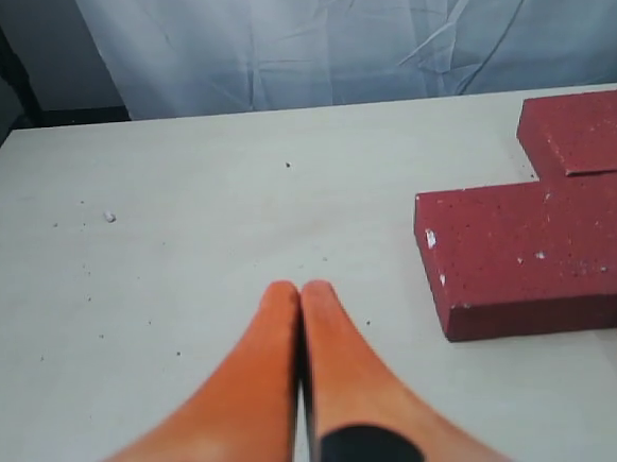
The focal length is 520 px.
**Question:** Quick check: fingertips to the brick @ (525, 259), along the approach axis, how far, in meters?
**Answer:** 0.252 meters

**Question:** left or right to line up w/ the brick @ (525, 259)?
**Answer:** right

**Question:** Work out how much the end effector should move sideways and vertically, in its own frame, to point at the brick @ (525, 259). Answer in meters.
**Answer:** right: 0.173 meters; down: 0.122 meters

